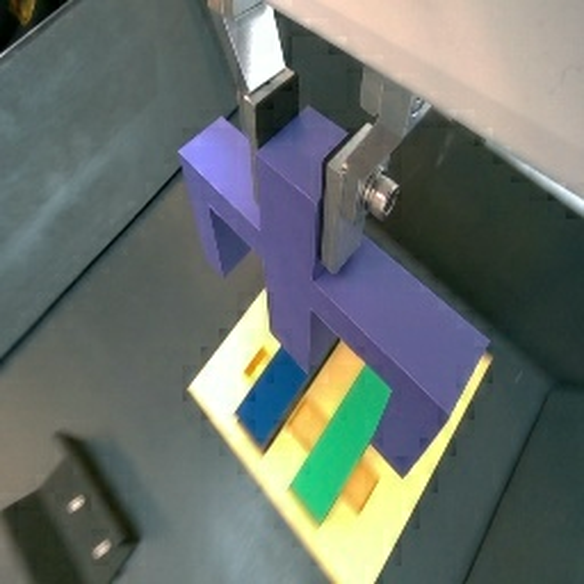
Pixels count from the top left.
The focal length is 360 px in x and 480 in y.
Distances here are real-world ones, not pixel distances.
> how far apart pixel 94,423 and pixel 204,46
43.9cm.
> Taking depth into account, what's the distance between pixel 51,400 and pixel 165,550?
20.7cm.
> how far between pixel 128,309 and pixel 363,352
41.7cm.
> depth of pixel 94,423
43.3cm.
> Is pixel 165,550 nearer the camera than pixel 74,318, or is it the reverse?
Pixel 165,550.
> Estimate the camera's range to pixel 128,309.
48.1cm.
